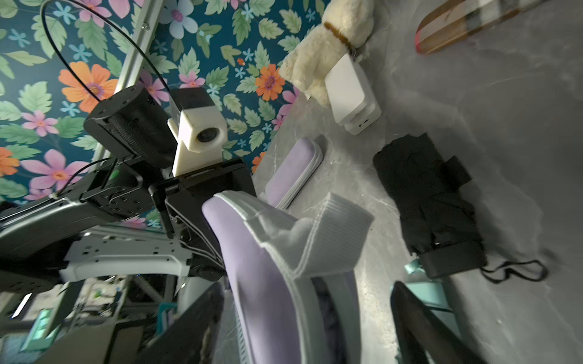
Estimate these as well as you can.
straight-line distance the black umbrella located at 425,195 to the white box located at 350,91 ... 21.9 cm
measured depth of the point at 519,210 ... 20.1 cm
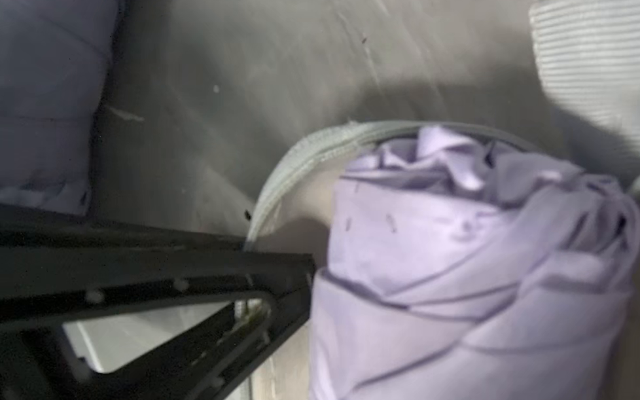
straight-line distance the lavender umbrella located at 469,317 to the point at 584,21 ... 6.9 cm
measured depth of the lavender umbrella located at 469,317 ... 6.8 cm
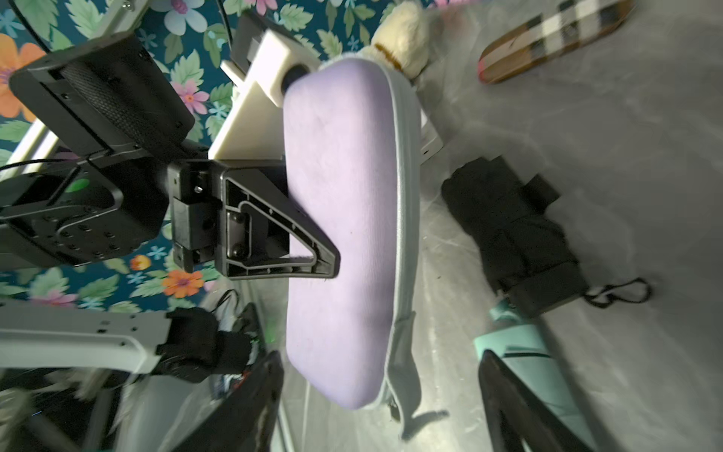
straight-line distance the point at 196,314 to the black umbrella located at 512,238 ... 45.3 cm
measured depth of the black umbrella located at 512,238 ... 22.8 cm
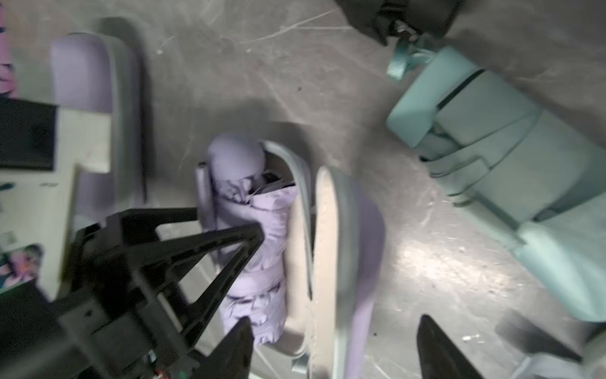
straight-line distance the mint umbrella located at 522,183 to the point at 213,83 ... 24.1 cm
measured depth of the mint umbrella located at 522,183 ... 11.4 cm
